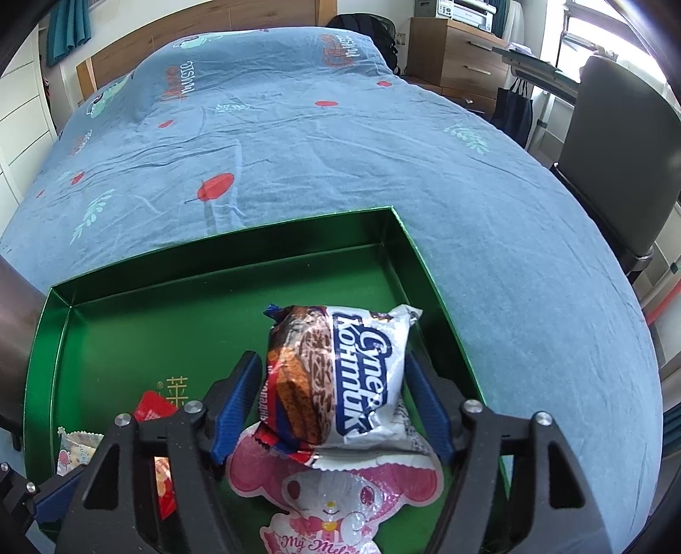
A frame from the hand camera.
Compute the depth of the point at (x=120, y=285) in camera coordinates. Use centimeters. Tell me briefly.
15.4 cm or so.
Does the gap between the lens and the point at (x=467, y=116) exceed 20 cm?
Yes
what is distance of the point at (x=221, y=301) to the camera
Use centimeters. Tell me briefly.
Maybe 15.6 cm.
Measure how far the point at (x=127, y=218) and the point at (x=396, y=224) are from each other. Use centimeters. Tell me briefly.
approx 27.0 cm
Is the point at (x=396, y=224) more distant from the camera than 20 cm?
No
distance from camera to the point at (x=127, y=218) (centimeters)? Tell me briefly.
21.3 cm from the camera.
